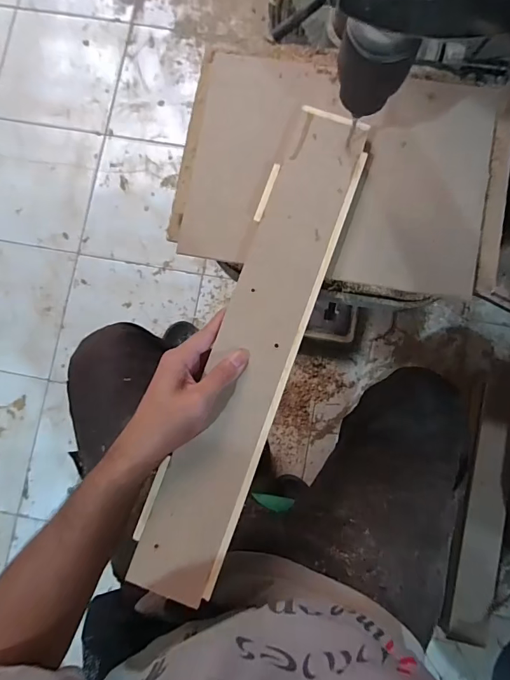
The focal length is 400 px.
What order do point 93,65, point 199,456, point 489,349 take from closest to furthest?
1. point 199,456
2. point 489,349
3. point 93,65

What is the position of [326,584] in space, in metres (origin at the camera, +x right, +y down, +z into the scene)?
(0.078, 0.267, 0.441)

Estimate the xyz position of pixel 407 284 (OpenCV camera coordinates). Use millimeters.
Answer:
(142, -52, 376)

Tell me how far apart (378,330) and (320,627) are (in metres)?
0.650

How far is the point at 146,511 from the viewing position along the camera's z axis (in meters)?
0.346

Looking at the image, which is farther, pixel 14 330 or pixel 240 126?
pixel 14 330

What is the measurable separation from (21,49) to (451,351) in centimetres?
128.2

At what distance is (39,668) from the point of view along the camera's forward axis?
0.314 meters

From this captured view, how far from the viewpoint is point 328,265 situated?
0.367m

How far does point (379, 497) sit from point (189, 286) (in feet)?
1.981

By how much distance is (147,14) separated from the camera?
101.6 cm

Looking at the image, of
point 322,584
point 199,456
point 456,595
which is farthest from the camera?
point 456,595

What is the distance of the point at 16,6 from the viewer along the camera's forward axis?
1.040 metres

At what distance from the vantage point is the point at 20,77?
3.297 feet

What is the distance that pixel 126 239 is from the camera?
94.3 cm

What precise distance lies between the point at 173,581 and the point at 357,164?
0.402 metres

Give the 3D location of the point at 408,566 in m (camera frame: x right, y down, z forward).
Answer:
(0.177, 0.261, 0.465)

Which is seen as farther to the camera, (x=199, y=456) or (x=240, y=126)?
(x=240, y=126)

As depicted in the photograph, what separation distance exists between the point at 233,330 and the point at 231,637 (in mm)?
254

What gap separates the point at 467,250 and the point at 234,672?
398mm

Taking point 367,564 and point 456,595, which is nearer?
point 367,564

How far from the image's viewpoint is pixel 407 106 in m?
0.390

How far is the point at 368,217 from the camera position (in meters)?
0.383
